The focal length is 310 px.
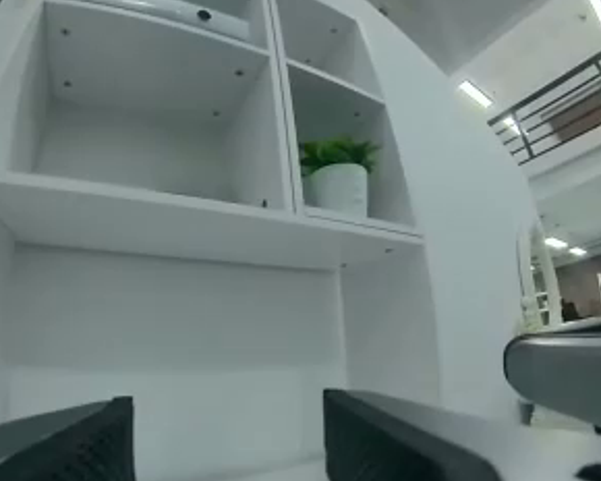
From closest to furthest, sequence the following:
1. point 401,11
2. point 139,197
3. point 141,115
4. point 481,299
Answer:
point 139,197
point 141,115
point 481,299
point 401,11

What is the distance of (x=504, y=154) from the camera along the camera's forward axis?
6.351 ft

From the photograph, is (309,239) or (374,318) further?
(374,318)

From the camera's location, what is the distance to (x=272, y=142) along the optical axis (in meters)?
0.47

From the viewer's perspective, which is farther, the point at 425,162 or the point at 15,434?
the point at 425,162

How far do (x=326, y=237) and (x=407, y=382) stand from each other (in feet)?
1.05

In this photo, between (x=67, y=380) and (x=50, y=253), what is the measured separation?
0.21 meters

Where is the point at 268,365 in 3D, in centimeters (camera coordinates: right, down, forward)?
(-5.6, 24.6, 58.8)

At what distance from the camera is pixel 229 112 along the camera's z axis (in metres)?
0.62

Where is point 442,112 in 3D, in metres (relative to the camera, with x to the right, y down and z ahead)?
(0.719, -0.619, 1.483)

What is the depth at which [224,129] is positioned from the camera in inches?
25.80

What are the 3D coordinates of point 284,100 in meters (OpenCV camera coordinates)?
(-0.019, -0.226, 0.483)

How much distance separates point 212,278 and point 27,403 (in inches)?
15.16

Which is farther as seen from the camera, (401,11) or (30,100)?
(401,11)

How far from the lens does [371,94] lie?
0.64 meters

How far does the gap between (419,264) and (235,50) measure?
0.50 meters

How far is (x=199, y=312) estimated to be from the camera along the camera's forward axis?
53.8 centimetres

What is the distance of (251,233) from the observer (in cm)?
44.3

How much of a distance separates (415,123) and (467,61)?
3.85 m

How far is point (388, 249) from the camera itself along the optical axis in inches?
23.25

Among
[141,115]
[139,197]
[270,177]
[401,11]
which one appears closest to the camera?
[139,197]

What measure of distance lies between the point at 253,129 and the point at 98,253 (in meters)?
0.35

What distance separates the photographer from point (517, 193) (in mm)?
1839
